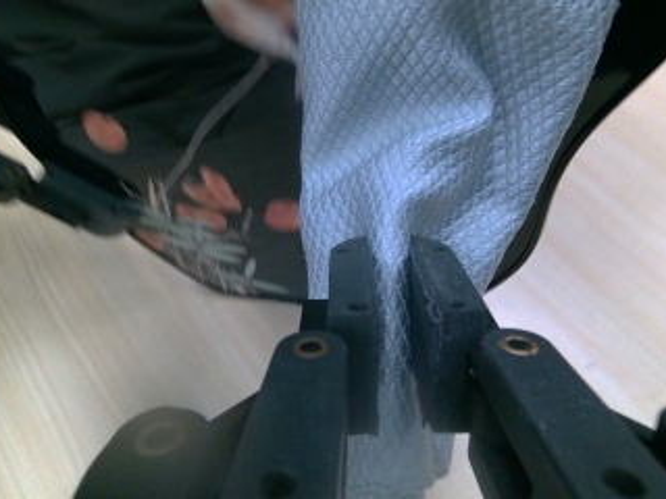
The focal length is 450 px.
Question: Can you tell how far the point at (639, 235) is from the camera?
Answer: About 0.246m

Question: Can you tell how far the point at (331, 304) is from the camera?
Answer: About 0.079m

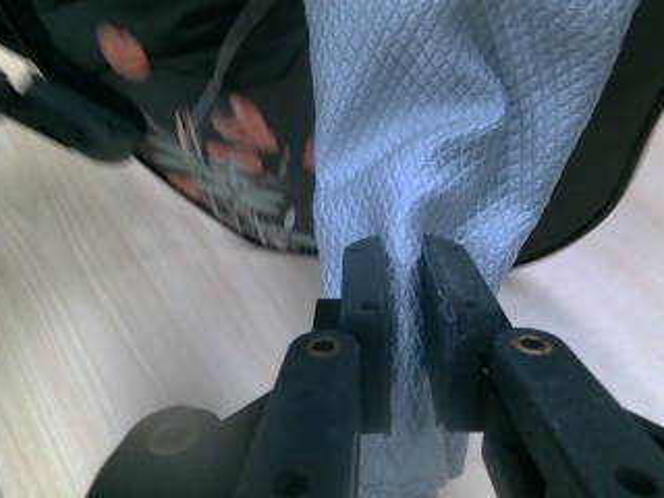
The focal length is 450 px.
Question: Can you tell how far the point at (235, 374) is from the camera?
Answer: About 0.216m

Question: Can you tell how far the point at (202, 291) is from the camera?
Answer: About 0.234m

